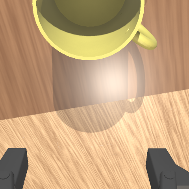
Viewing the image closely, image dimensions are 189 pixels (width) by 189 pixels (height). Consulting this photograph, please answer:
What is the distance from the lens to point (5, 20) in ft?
1.116

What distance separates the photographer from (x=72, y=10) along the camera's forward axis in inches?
13.04

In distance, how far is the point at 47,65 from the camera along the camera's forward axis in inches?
14.46

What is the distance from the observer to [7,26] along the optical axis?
1.127ft

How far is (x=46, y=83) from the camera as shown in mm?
380

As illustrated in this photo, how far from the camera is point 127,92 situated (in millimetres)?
387

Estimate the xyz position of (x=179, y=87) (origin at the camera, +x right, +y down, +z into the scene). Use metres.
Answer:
(0.114, -0.010, 0.383)

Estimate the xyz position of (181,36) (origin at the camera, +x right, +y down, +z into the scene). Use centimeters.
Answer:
(10.6, -7.1, 35.1)

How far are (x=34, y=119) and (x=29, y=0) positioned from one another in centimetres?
16.4

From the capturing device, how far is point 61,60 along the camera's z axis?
1.196 feet

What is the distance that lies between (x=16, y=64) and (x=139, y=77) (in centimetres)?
16.1

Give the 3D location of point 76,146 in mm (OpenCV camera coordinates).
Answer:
(-28, 78, 429)

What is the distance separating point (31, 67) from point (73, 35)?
98 mm

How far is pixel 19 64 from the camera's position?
366 mm

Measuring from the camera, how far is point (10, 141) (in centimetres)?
42.5
